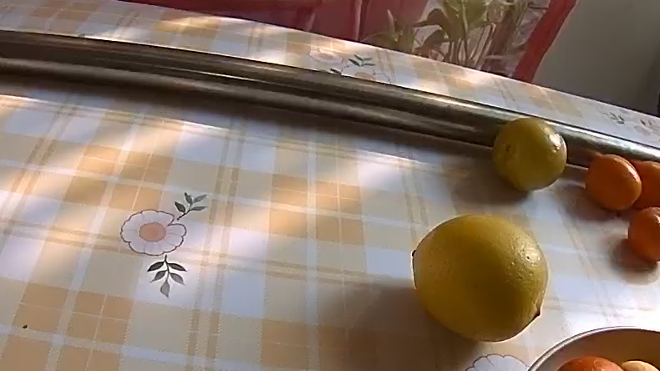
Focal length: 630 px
**Suppose a fan blew on the smaller yellow-green fruit @ (528, 153) from the side that faces away from the centre of the picture. Which way would it get pushed, left or right?**
left

**Rebuilding this photo as paper cutout layers, should the smaller yellow-green fruit @ (528, 153) be placed in front of the large yellow citrus @ (478, 277)?**
no

**Suppose we store range-from-camera for the large yellow citrus @ (478, 277) and the smaller yellow-green fruit @ (528, 153). Which gets the minimum of the two ranges, the smaller yellow-green fruit @ (528, 153) or the large yellow citrus @ (478, 277)?**
the large yellow citrus

**If a laser pointer's dot moved from the smaller yellow-green fruit @ (528, 153) to the long metal pole @ (254, 89) on a screen displaying this picture, would it travel left or right?**
left

**If each object's y is its pixel distance from the top edge of the image, which is nearer zero, the long metal pole @ (254, 89) or the smaller yellow-green fruit @ (528, 153)?**
the long metal pole

**Plotting raw top-origin pixel (x, y) centers on a standard y-up chart, which point sits nearer the chart's top, the long metal pole @ (254, 89) or the smaller yellow-green fruit @ (528, 153)?**
the smaller yellow-green fruit

